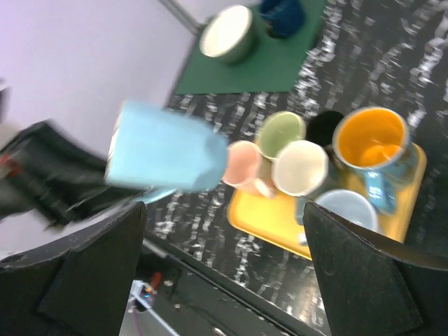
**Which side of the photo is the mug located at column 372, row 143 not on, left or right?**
left

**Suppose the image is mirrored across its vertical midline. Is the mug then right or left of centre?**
left

